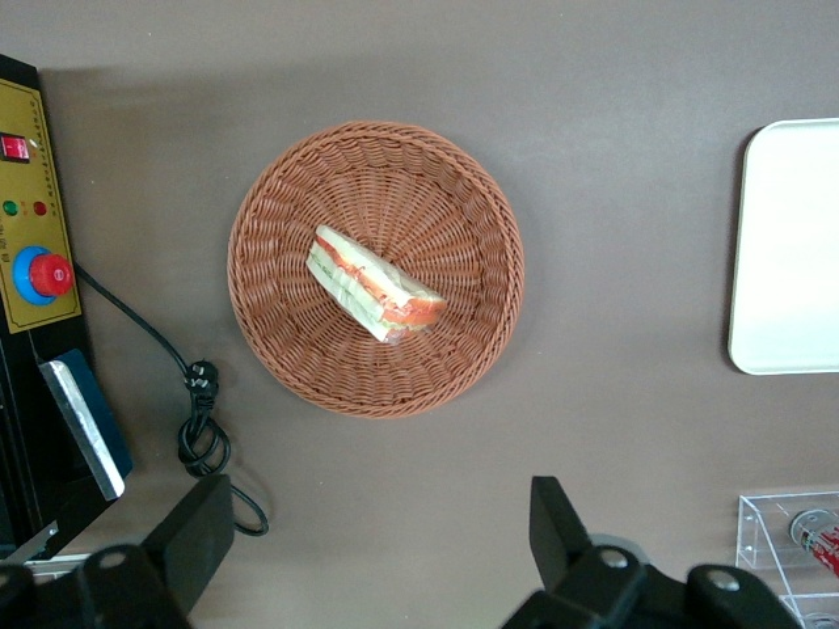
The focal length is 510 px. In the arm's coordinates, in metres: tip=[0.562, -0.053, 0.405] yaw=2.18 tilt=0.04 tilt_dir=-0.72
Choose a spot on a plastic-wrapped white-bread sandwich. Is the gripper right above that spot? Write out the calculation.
Plastic-wrapped white-bread sandwich: pixel (386, 300)
Going straight down, the gripper lands at: (420, 320)
Gap right in the image ≈ -0.028 m
Gap up in the image ≈ 0.022 m
Image right, in the arm's axes = (cos(yaw), sin(yaw)) = (cos(2.18), sin(2.18)) = (-0.572, 0.820)
Image up, in the arm's axes = (-sin(yaw), cos(yaw)) = (-0.820, -0.572)
Move = gap right × image right + gap up × image up = -0.028 × (-0.572, 0.820) + 0.022 × (-0.820, -0.572) = (-0.002, -0.036) m
New position = tip + move = (0.562, -0.053) + (-0.002, -0.036) = (0.560, -0.089) m
Distance to move = √((-0.002)² + (-0.036)²) = 0.036 m
Lined up (within 0.02 m)? 0.036 ≥ 0.02, so no
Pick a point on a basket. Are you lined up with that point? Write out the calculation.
Basket: pixel (388, 184)
Going straight down, the gripper lands at: (420, 320)
Gap right in the image ≈ -0.034 m
Gap up in the image ≈ 0.128 m
Image right, in the arm's axes = (cos(yaw), sin(yaw)) = (cos(2.18), sin(2.18)) = (-0.572, 0.820)
Image up, in the arm's axes = (-sin(yaw), cos(yaw)) = (-0.820, -0.572)
Move = gap right × image right + gap up × image up = -0.034 × (-0.572, 0.820) + 0.128 × (-0.820, -0.572) = (-0.086, -0.101) m
New position = tip + move = (0.562, -0.053) + (-0.086, -0.101) = (0.476, -0.154) m
Distance to move = √((-0.086)² + (-0.101)²) = 0.133 m
Lined up (within 0.02 m)? 0.133 ≥ 0.02, so no
